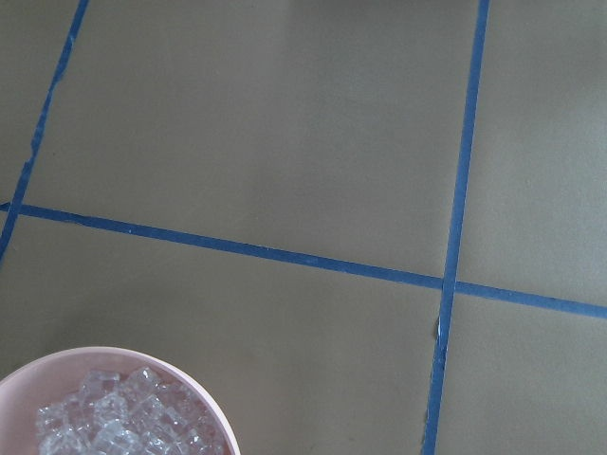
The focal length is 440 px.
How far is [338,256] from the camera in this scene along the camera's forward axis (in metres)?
0.393

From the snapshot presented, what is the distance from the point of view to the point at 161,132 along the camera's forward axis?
1.384ft

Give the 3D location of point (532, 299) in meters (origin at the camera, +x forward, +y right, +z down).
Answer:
(0.380, 0.198, 0.063)

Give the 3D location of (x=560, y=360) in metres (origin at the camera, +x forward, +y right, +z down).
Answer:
(0.370, 0.216, 0.114)

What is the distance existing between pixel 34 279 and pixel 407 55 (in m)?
0.409

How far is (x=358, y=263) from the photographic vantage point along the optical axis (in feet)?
1.283

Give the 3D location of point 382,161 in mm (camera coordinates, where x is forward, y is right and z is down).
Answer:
(410, 73, -60)

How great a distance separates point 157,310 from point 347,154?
0.732ft

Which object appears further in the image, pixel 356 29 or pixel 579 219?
pixel 356 29

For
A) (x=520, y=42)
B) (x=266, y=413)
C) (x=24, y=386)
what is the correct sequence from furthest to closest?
(x=520, y=42), (x=266, y=413), (x=24, y=386)

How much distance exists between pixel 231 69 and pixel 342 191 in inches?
6.52

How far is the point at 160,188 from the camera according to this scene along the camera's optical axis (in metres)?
0.410

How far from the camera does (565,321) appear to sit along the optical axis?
0.376 meters

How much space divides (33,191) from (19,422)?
20.5cm

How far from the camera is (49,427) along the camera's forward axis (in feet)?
1.071

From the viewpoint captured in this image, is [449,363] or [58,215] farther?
[58,215]

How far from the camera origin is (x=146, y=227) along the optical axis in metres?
0.403

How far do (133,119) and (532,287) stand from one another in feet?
1.311

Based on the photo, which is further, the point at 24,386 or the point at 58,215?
the point at 58,215

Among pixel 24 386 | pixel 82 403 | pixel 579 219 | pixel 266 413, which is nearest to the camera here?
pixel 24 386

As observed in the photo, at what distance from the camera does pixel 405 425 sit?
36.3 cm

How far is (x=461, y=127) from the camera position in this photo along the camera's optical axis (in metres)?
0.414

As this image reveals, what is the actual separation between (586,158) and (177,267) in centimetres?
38.8
